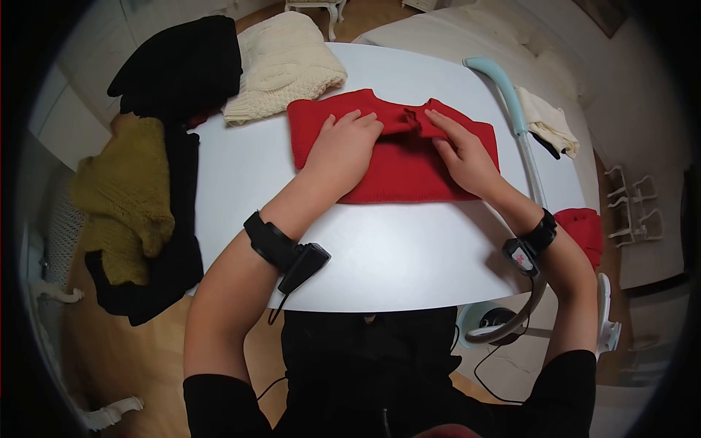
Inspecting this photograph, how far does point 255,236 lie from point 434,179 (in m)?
0.260

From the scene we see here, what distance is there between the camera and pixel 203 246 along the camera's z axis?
27.5 centimetres

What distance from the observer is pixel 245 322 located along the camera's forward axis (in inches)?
9.06

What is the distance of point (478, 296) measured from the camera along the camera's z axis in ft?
1.000

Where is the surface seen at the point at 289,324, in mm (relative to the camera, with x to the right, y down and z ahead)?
(-152, 231, 449)

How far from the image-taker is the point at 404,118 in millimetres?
332

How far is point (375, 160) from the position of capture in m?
0.325

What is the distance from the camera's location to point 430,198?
0.315m

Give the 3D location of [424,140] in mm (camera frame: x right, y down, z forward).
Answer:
(114, -137, 353)

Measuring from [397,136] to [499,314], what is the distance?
979 millimetres

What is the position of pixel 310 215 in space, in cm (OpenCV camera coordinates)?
(-5.1, -0.6, 24.2)

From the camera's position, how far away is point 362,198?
304mm

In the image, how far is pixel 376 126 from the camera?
0.284 m

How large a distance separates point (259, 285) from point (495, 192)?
1.069ft

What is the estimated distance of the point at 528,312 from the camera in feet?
1.041

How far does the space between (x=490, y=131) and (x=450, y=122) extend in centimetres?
14.4

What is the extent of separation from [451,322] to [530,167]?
407 mm
